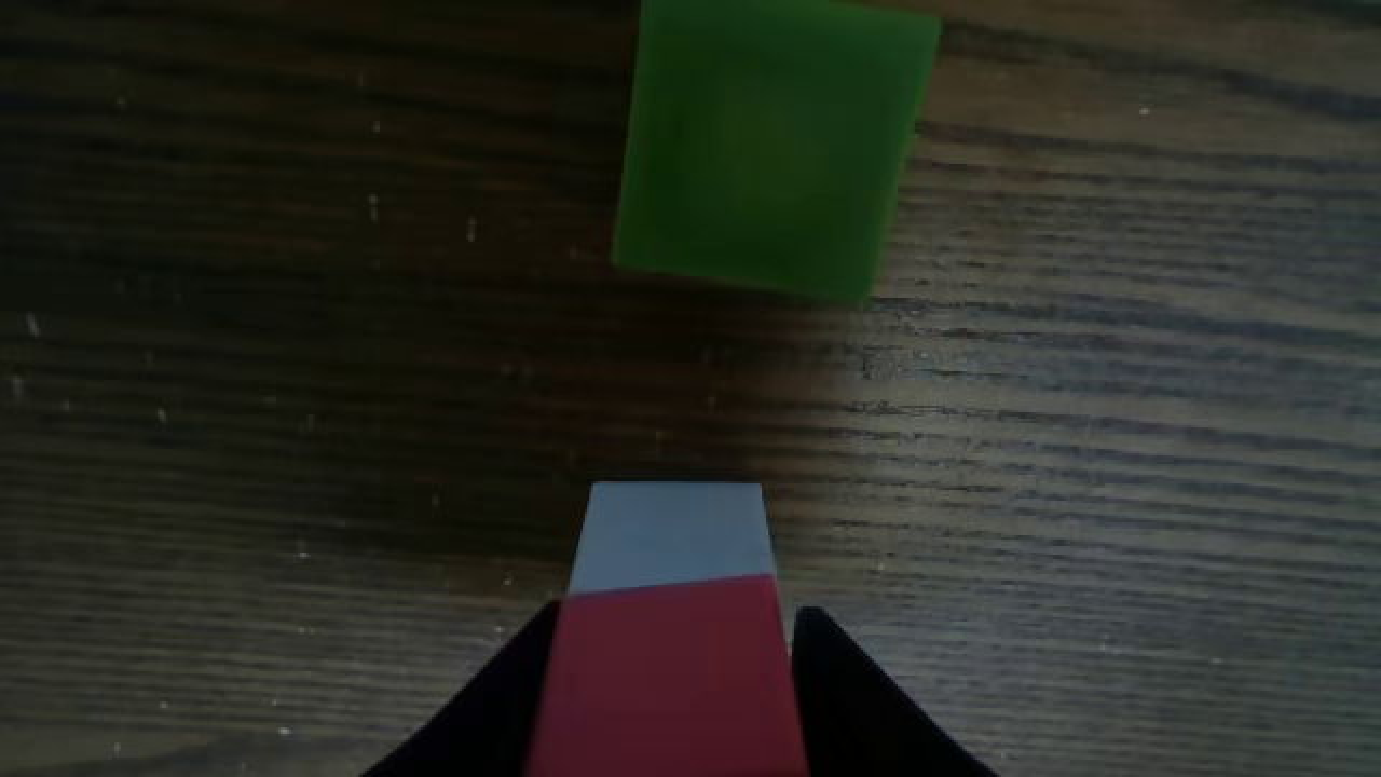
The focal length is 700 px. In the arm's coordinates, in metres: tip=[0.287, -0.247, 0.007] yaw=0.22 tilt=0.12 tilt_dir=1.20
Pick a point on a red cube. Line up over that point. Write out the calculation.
Red cube: at (663, 691)
Spot straight below the gripper: (676, 572)
Error right in the picture ≈ -0.001 m
Error up in the picture ≈ 0.017 m (as if seen from straight overhead; perspective puts the point's pixel below the landing spot)
Picture right, in the arm's axes = (cos(yaw), sin(yaw)) = (cos(0.22), sin(0.22)) = (0.976, 0.218)
Picture up, in the arm's axes = (-sin(yaw), cos(yaw)) = (-0.218, 0.976)
Move = error right × picture right + error up × picture up = -0.001 × (0.976, 0.218) + 0.017 × (-0.218, 0.976) = (-0.005, 0.016) m
Target = tip + move = (0.287, -0.247) + (-0.005, 0.016) = (0.282, -0.231) m
Length of the move = √((-0.005)² + 0.016²) = 0.017 m
Lined up before moving (within 0.02 m)? 0.017 < 0.02, so yes
